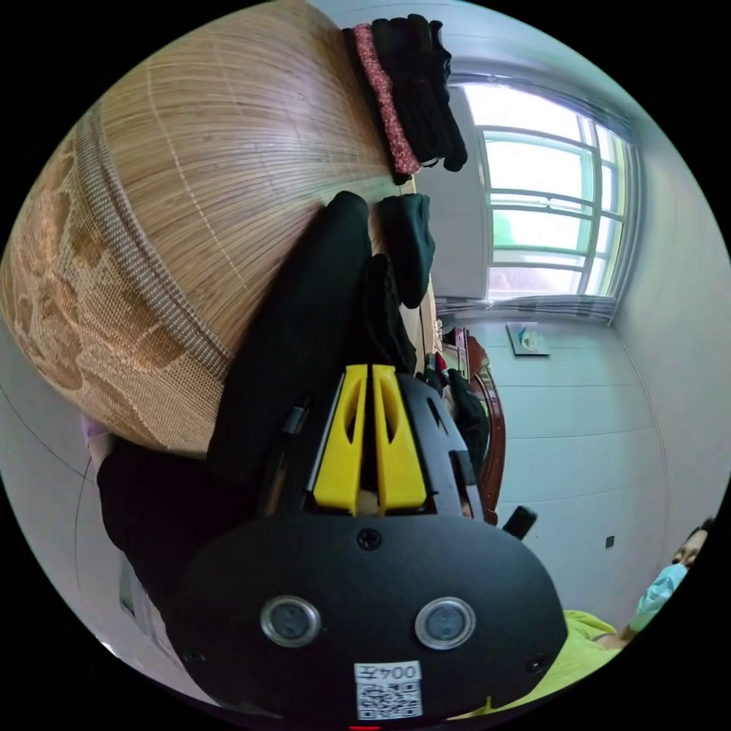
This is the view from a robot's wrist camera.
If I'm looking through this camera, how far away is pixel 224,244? 0.111 m
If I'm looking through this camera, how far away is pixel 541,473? 1.987 m
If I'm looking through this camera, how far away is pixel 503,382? 2.840 m
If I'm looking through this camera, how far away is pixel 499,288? 3.127 m
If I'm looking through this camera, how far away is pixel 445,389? 1.354 m
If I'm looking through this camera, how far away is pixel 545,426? 2.276 m
